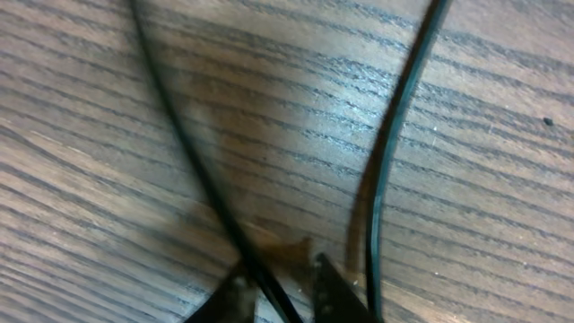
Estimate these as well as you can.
The z-distance from the camera to the point at (291,29) is 9.1 cm.
The camera is separated from the point at (364,276) by 10.2 cm.
The distance between the lens and the point at (145,35) is 8.9 cm.
In camera coordinates, the point at (244,82) has a depth of 9.2 cm.
By my estimate, the point at (520,155) is 10.1 cm from the camera.
The point at (145,35) and the point at (291,29) sit about 4.5 cm from each other.
